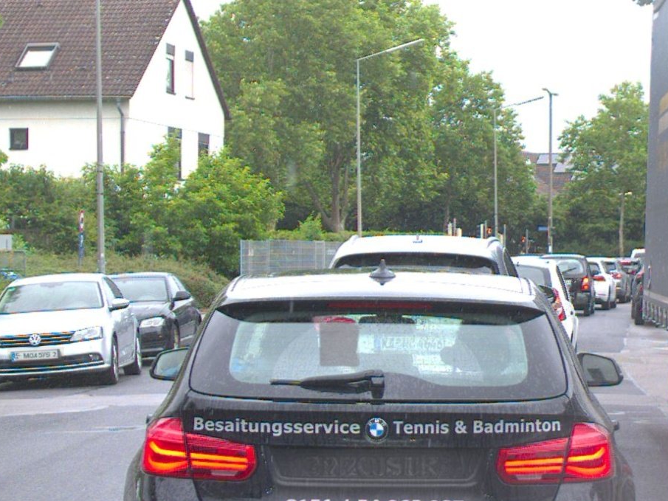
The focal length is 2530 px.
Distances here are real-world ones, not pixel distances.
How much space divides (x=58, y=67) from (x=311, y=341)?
70.5 metres

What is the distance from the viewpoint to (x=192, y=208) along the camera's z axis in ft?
238

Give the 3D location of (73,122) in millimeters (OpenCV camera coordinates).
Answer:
(-8042, -3917, 78397)

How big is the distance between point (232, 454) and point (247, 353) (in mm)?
340

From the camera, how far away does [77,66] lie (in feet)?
261

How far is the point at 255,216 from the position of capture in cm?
7370

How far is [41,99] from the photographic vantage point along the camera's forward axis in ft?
258

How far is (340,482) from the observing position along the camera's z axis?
26.4 ft

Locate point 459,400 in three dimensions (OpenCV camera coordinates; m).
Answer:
(0.43, 0.51, 8.65)

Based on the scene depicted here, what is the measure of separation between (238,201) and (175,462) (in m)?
64.8

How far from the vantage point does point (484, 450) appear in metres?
7.93

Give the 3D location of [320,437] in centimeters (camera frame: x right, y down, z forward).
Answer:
(-4, 59, 800)

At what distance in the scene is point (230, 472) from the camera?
800 cm

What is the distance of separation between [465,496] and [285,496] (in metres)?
0.57

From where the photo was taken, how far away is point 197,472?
812cm

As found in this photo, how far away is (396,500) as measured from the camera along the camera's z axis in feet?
26.3
